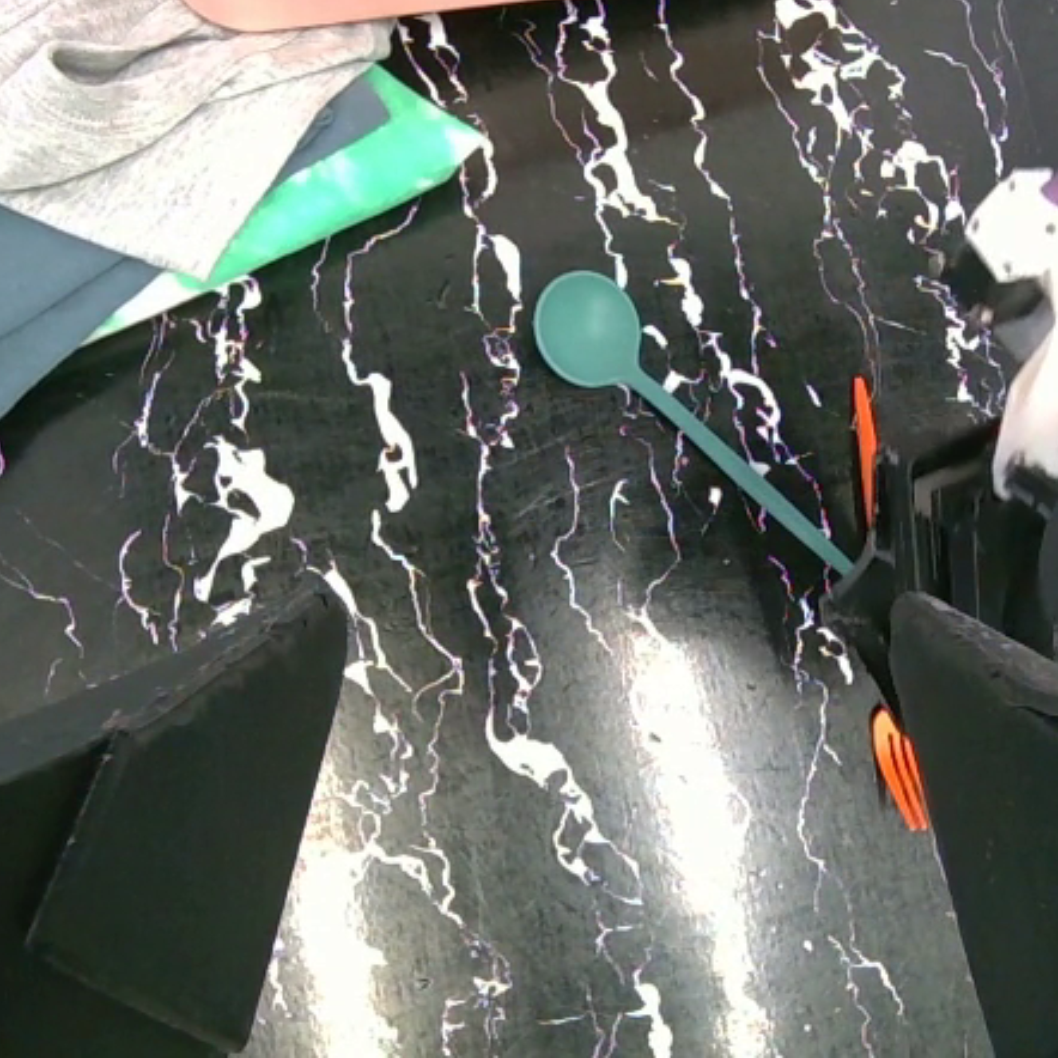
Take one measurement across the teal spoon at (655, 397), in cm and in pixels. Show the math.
True span ≈ 13.0 cm
Endpoints: (546, 288), (783, 525)
Span in pixels = √((783 - 546)² + (525 - 288)²) = 335 px
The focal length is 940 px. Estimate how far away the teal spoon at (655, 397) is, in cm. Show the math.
Depth = focal length × true span / span in pixels = 940 × 13.0 / 335 = 36.5 cm
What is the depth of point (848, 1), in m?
0.408
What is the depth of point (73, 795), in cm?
7.4
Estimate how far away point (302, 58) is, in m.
0.320
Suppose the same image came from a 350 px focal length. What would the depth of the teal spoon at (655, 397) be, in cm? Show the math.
Depth = focal length × true span / span in pixels = 350 × 13.0 / 335 = 13.6 cm
